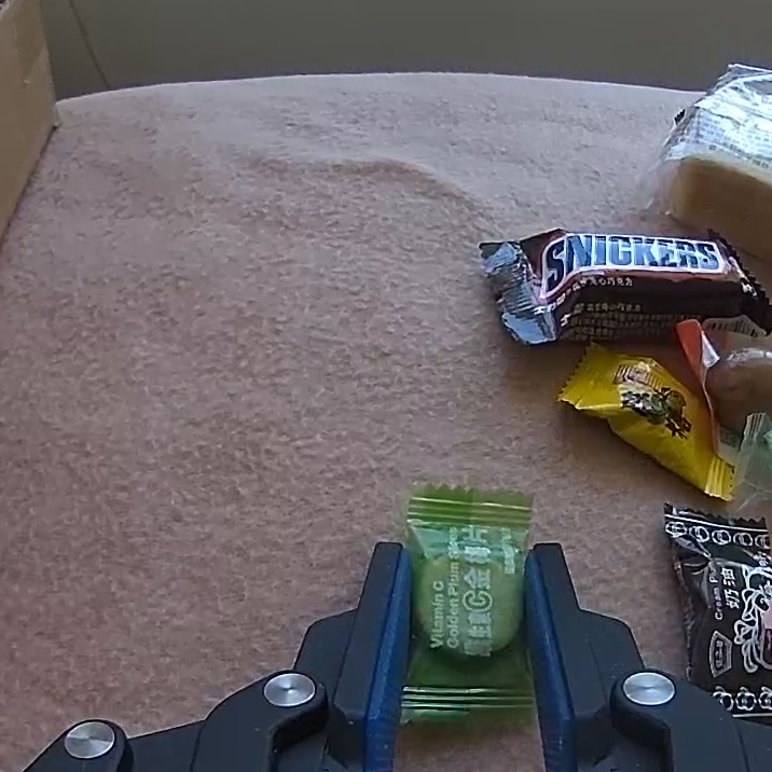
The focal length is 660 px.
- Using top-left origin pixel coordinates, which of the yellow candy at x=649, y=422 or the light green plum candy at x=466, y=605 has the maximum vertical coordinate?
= the light green plum candy
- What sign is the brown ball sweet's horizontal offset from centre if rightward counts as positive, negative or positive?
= positive
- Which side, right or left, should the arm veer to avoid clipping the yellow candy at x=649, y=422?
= left
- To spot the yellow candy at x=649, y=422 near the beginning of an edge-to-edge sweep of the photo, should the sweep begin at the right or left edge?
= right
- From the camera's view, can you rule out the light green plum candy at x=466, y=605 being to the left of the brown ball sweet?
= no
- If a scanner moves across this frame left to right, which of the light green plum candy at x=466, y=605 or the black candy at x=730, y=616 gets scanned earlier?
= the light green plum candy
